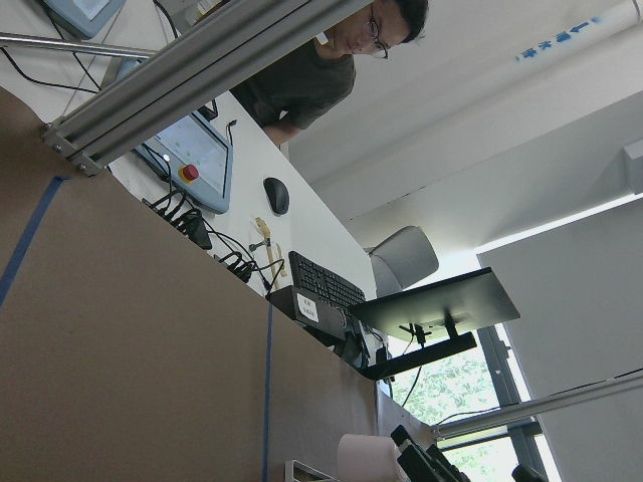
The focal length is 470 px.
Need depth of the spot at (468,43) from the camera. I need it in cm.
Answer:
About 250.9 cm.
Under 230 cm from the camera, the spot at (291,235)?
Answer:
Yes.
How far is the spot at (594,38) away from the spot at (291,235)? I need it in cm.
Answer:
About 182.1 cm.
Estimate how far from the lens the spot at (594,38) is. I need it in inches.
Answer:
Somewhere near 83.3 in.
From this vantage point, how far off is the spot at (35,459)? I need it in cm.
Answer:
38.1 cm, roughly.
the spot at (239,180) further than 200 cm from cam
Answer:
No.
